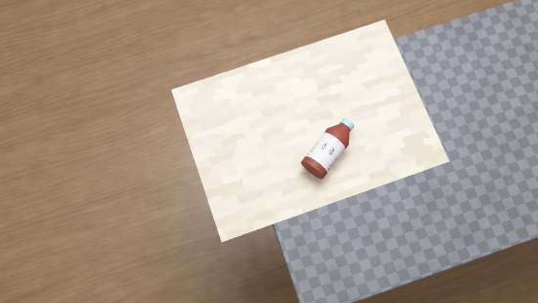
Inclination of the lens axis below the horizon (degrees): 75 deg
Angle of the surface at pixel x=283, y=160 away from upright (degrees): 90 deg
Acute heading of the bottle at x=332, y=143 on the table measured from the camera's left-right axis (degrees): 52 deg
